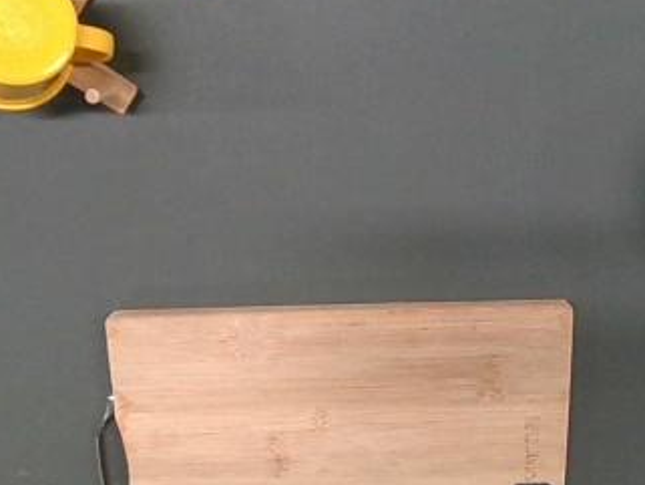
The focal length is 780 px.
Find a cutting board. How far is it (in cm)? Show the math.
Location: (338, 453)
Edge pixels: (126, 458), (566, 447)
Size in the image = √((566 - 126)² + (458 - 447)²) = 440 px
Physical size ≈ 32.6 cm
Depth = focal length · physical size / size in the image = 780 · 32.6 / 440 = 57.8 cm
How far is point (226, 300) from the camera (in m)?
0.560
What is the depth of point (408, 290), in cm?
55.7
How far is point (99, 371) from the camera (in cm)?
57.4
